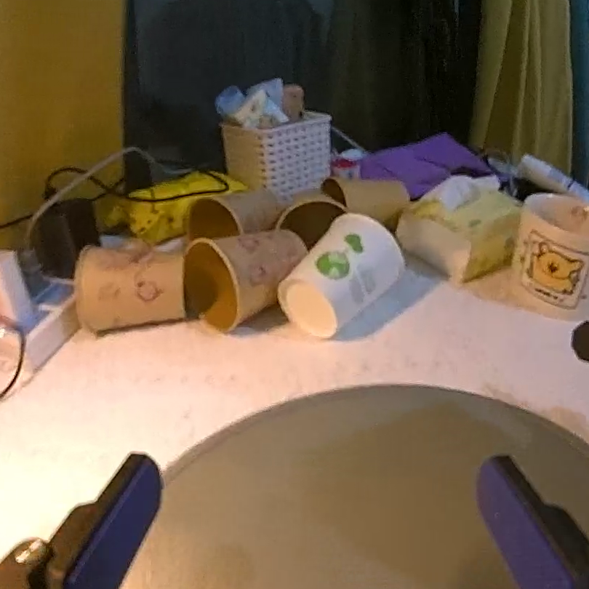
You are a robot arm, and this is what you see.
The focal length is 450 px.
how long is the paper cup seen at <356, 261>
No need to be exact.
about 4 inches

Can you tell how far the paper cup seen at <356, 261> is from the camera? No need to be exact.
about 12 inches

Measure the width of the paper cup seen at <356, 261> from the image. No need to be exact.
about 2 inches

